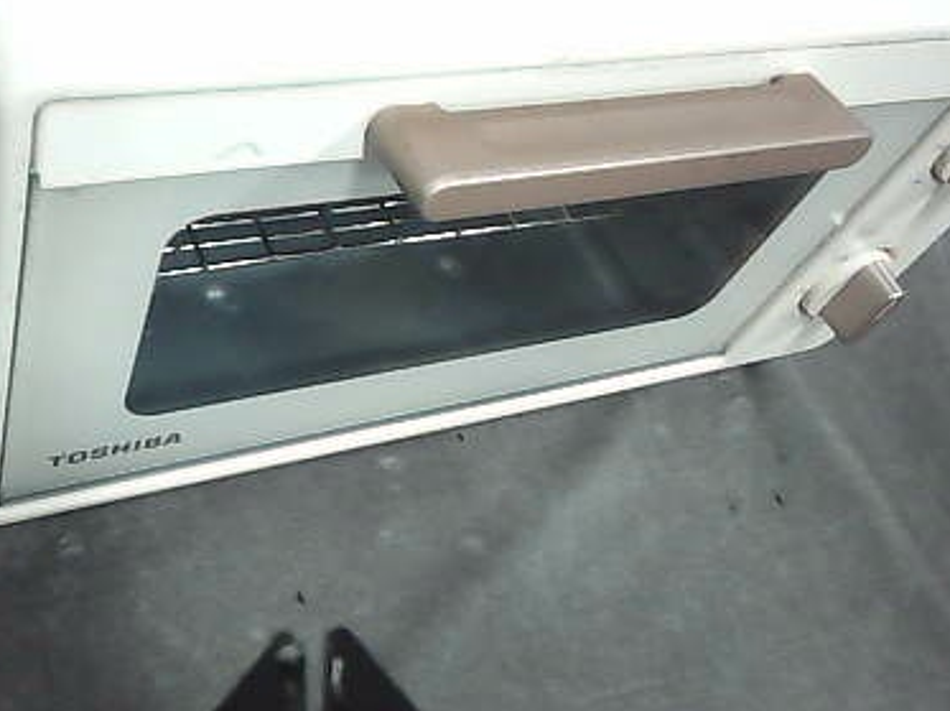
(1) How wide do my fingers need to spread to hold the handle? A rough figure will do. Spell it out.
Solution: twenty-five millimetres
